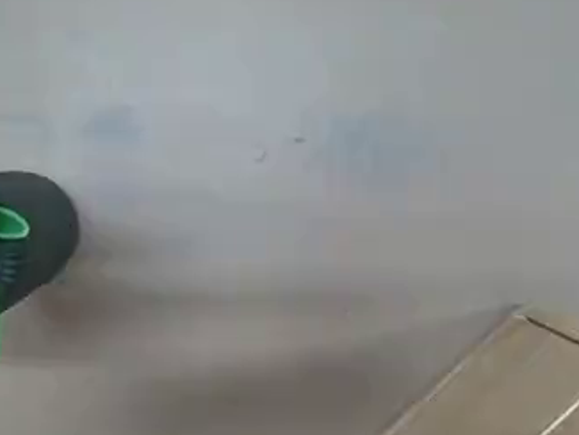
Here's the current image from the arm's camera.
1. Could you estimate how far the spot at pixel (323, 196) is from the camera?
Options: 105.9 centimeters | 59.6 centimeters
59.6 centimeters
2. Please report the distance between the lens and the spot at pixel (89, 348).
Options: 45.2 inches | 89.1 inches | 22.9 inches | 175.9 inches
22.9 inches
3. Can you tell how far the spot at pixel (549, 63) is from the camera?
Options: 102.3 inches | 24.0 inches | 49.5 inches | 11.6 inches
24.0 inches
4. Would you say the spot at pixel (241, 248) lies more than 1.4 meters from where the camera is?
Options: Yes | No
No
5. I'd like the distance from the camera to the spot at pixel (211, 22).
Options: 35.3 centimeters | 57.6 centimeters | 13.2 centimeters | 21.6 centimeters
57.6 centimeters
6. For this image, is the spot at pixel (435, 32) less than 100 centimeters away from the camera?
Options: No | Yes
Yes
